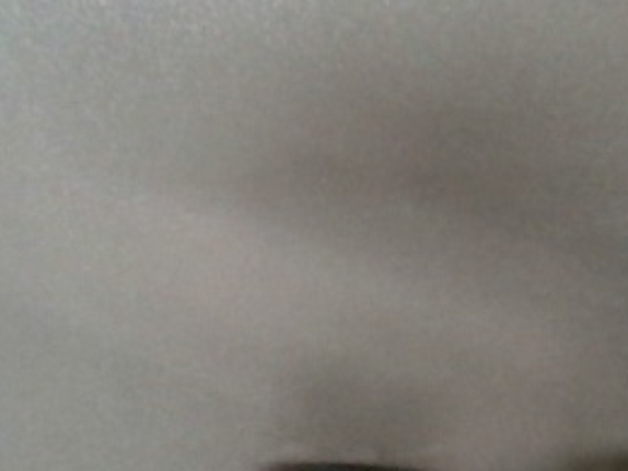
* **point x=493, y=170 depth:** 141 millimeters
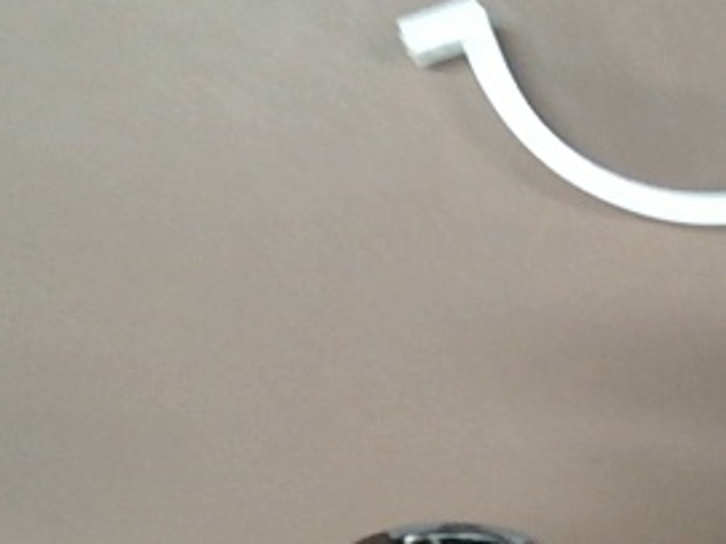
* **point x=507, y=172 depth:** 349 millimeters
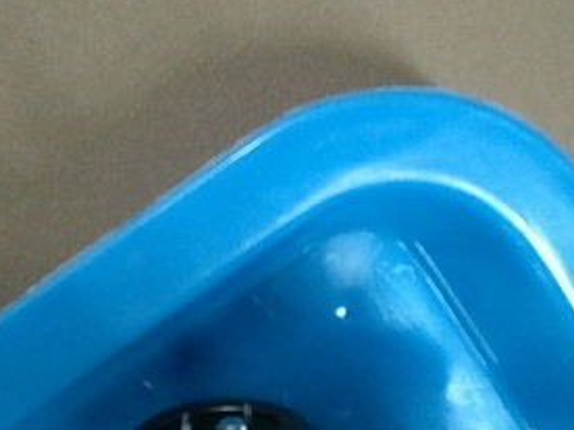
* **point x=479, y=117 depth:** 114 millimeters
